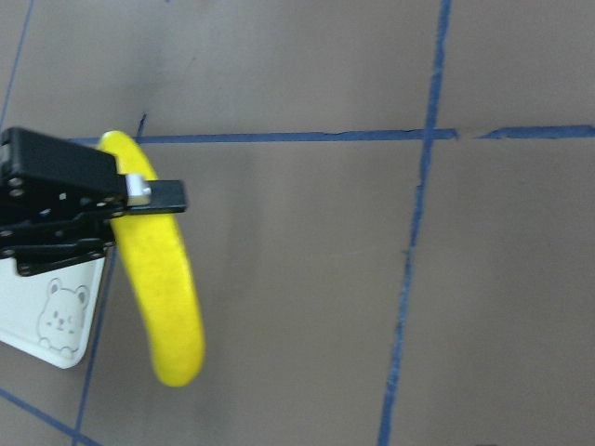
What's farther from the viewpoint: the surface at (283, 68) or the surface at (511, 116)? Answer in a sentence. -> My answer is the surface at (283, 68).
Depth comparison between the surface at (444, 364) and the surface at (13, 133): which is farther? Answer in a sentence. -> The more distant is the surface at (444, 364).
The surface at (391, 231) or the surface at (189, 393), farther from camera? Answer in a sentence. -> It's the surface at (189, 393).
Find the depth of the surface at (407, 14). Tell me briefly. -> Somewhere near 42.4 cm.
